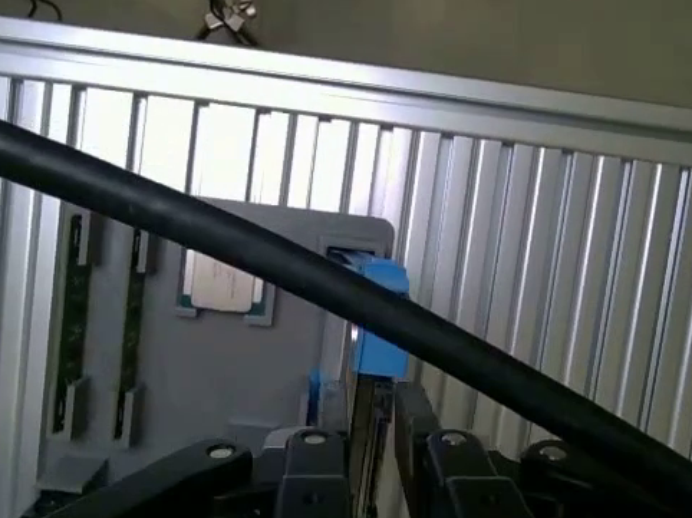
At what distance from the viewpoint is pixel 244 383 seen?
1.198ft

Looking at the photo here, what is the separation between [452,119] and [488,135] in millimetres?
26

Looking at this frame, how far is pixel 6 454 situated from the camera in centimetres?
36.6

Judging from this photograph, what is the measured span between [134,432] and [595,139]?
1.162 feet

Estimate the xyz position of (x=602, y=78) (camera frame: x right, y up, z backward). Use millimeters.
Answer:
(543, 384, -1205)

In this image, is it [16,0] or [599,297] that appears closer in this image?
[599,297]

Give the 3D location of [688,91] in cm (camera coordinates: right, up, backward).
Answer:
(73.0, 35.9, -121.5)

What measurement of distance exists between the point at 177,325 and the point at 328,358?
0.099 m

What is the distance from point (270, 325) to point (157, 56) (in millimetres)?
186

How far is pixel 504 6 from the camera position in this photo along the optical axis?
1.188 metres

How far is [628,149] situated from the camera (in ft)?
1.236

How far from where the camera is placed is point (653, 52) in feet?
3.968

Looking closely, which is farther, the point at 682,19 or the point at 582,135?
the point at 682,19

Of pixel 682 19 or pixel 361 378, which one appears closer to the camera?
pixel 361 378

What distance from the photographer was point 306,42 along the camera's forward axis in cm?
115.4

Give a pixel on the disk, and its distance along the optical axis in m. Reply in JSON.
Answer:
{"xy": [368, 439], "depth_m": 0.218}

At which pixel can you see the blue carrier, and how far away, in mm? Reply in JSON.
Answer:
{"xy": [381, 358], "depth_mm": 211}

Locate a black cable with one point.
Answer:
[155, 207]

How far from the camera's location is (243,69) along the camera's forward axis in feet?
1.178

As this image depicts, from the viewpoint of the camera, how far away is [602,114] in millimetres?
373
